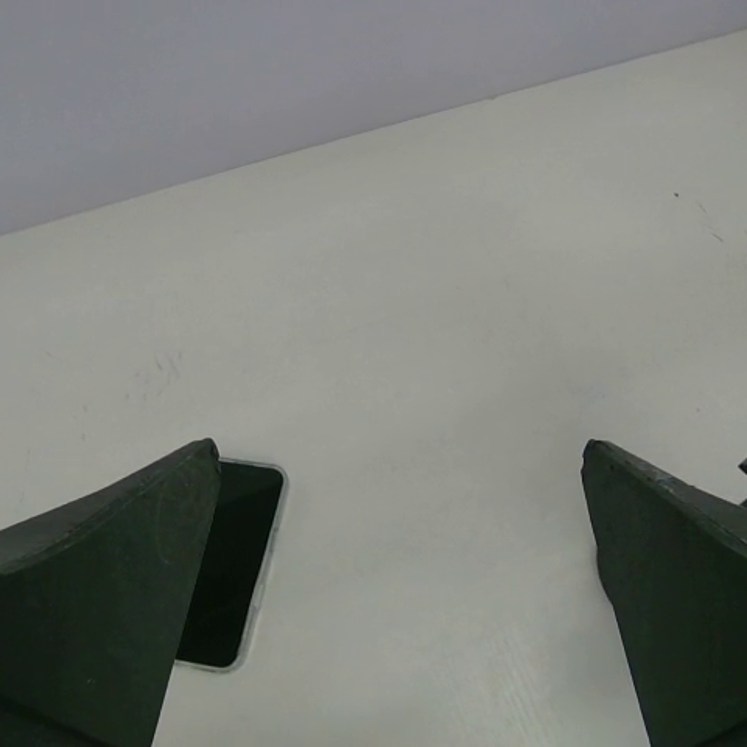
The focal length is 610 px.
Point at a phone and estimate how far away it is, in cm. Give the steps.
Location: (232, 568)
Edge pixels: (207, 665), (253, 466)
Span in the image = √((253 − 207)² + (665 − 466)²) = 204 px
Real span ≈ 14.4 cm
Distance from the camera = focal length × real span / span in the image = 610 × 14.4 / 204 = 43.1 cm
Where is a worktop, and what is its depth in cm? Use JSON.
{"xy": [448, 265], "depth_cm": 58.9}
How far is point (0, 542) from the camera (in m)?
0.086
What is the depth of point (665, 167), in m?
0.646
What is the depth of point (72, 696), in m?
0.085
